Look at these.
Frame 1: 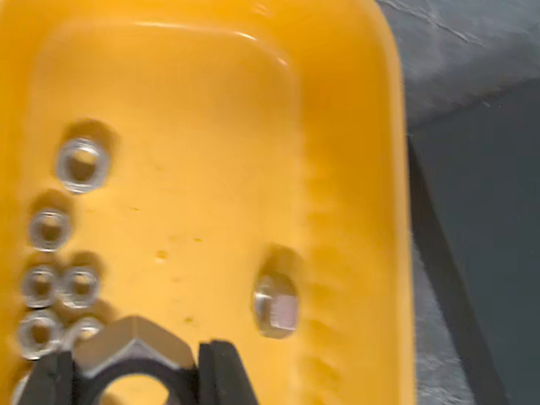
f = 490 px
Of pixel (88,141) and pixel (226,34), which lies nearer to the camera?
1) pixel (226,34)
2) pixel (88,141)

2

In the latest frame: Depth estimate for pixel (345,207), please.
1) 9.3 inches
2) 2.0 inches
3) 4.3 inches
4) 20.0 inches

1

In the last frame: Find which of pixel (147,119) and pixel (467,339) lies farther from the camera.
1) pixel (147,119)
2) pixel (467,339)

2

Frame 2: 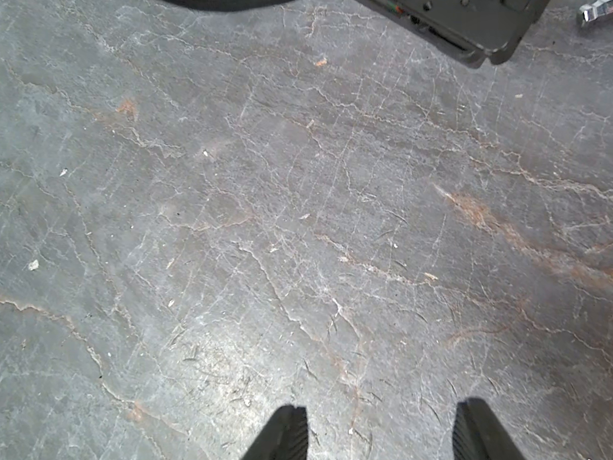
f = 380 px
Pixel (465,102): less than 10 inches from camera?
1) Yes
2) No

1

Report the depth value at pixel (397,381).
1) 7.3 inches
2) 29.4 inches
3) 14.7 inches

1

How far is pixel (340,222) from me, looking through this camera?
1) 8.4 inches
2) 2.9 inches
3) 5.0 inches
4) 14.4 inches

1

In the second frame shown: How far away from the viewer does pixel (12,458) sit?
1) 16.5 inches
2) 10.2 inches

2

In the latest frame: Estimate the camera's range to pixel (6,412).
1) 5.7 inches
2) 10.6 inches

2

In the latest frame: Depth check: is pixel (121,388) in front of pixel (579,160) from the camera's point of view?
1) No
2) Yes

1

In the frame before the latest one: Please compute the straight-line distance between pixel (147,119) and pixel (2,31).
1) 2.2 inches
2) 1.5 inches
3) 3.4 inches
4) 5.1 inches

3

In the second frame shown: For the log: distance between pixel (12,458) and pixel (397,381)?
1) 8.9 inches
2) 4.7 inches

1

